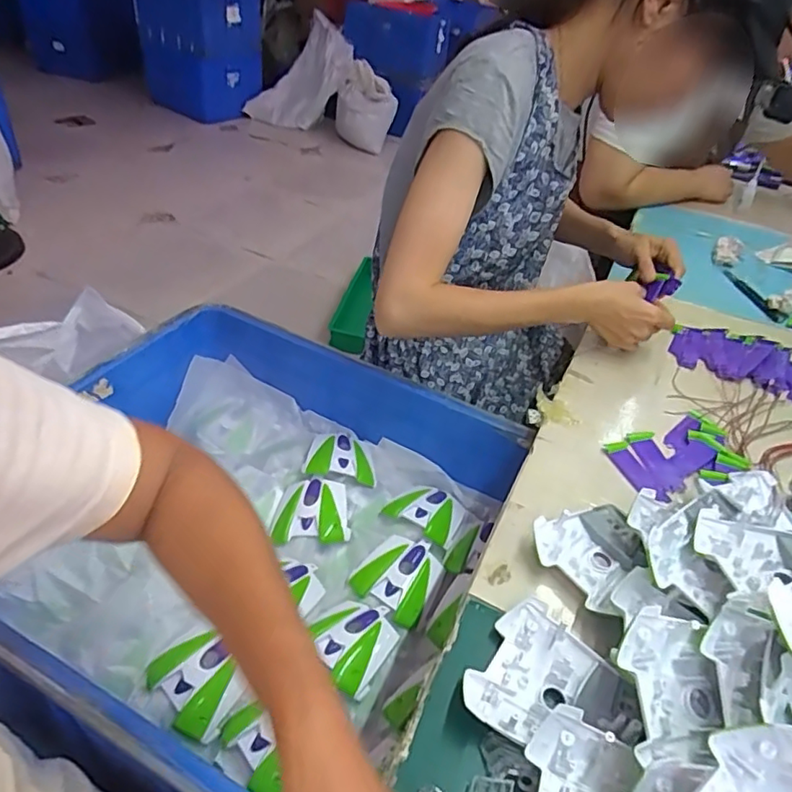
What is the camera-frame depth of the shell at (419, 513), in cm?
73.4
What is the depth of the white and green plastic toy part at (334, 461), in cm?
78.1
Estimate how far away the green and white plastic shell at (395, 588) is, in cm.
66.5
